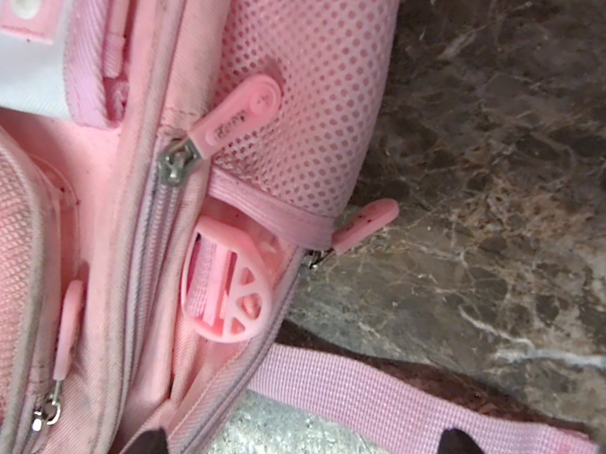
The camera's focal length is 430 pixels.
* **the spot at [504, 183] depth from viewpoint:** 14.8 centimeters.
* **greater camera distance (the loose pink strap @ [387, 408], the spot at [169, 375]):** The loose pink strap @ [387, 408].
* **the spot at [406, 432] depth (from camera):** 16.5 centimeters.
* **the spot at [238, 312] / the loose pink strap @ [387, 408] distance:** 7.5 centimeters.
* **farther of the spot at [238, 312] and the spot at [284, 397]:** The spot at [284, 397].
* **the spot at [473, 425] distance from viewpoint:** 15.8 centimeters.
* **viewer distance to the spot at [353, 271]:** 16.4 centimeters.
